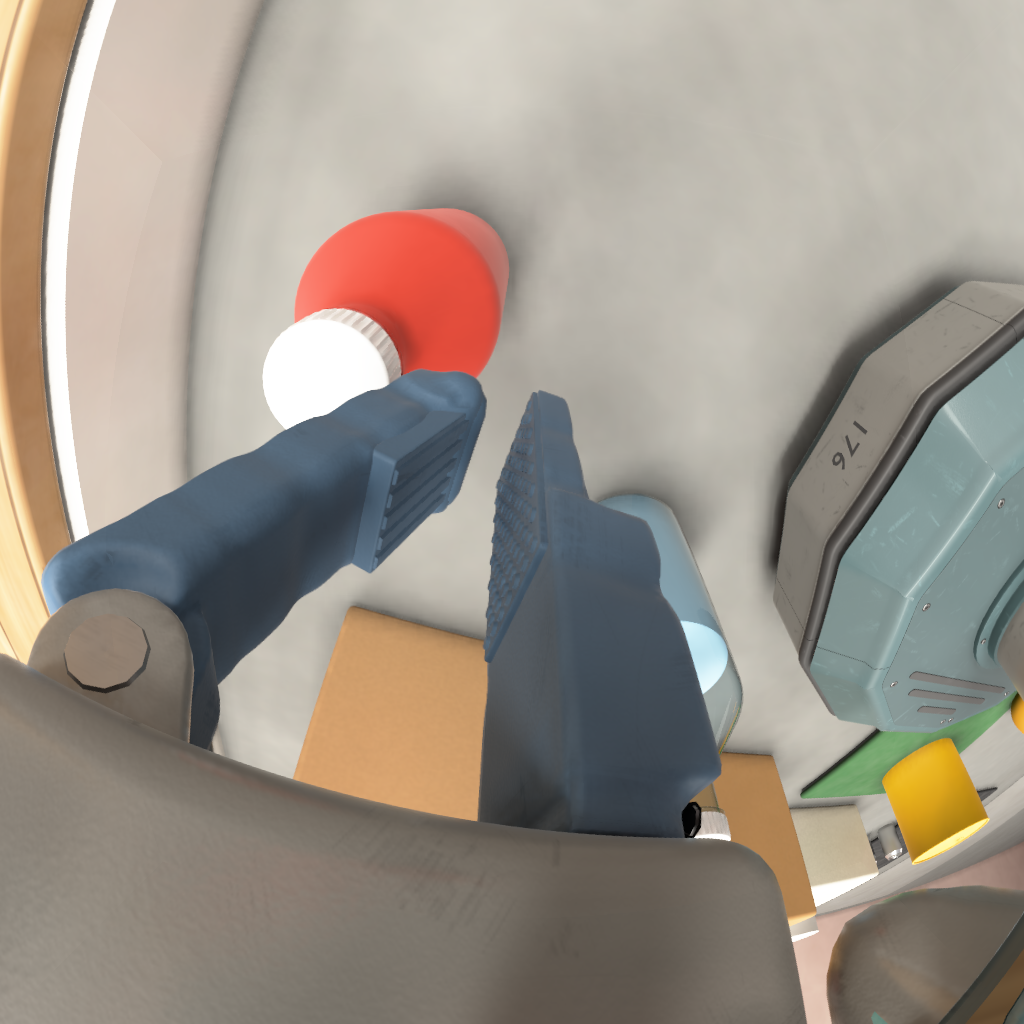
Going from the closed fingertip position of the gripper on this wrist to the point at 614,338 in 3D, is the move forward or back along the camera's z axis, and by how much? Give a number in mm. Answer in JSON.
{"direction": "forward", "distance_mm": 264}

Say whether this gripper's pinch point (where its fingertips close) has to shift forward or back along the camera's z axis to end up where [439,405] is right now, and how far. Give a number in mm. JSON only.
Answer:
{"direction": "back", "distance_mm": 34}

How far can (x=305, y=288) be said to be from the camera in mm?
197

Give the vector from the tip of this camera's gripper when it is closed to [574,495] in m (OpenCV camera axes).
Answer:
(0.011, 0.018, -0.053)

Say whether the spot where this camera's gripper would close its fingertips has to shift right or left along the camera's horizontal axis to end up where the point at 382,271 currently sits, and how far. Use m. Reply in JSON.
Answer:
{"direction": "left", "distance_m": 0.049}

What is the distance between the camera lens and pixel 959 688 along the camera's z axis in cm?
38.1

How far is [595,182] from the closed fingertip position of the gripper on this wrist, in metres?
0.308

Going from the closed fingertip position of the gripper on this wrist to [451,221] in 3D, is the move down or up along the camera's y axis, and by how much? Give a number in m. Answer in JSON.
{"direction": "up", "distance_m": 0.119}

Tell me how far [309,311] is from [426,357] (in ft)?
0.176

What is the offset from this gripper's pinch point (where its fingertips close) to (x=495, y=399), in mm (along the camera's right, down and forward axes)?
(-14, -77, 297)

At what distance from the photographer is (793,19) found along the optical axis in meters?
0.236

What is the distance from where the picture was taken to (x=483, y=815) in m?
0.069

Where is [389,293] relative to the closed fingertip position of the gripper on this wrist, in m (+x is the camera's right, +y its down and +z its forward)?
(-0.045, -0.059, 0.031)

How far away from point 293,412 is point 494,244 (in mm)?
201

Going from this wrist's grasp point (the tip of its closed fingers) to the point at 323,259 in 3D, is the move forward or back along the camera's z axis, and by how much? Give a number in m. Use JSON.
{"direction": "forward", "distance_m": 0.048}

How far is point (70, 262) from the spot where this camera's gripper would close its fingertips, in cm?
30.8

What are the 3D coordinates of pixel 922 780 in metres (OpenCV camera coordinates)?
(0.885, 0.579, 0.760)

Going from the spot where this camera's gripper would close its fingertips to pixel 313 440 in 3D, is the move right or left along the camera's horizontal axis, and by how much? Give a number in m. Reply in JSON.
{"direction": "left", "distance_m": 0.033}

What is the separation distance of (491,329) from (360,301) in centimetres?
6.8

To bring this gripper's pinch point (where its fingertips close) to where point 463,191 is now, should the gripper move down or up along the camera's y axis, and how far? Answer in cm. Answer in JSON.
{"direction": "up", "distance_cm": 22.4}
